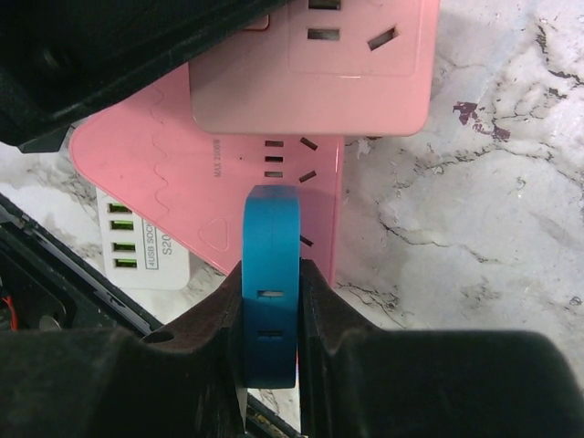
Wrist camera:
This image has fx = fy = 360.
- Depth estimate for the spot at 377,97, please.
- Somewhere near 10.3 centimetres.
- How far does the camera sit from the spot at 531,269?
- I'd estimate 15.3 centimetres.
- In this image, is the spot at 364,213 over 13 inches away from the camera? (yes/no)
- No.
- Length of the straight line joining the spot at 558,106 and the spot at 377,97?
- roughly 8.6 centimetres
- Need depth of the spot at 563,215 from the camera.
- I'd estimate 14.4 centimetres.
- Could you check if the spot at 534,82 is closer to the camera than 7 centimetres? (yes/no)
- No.
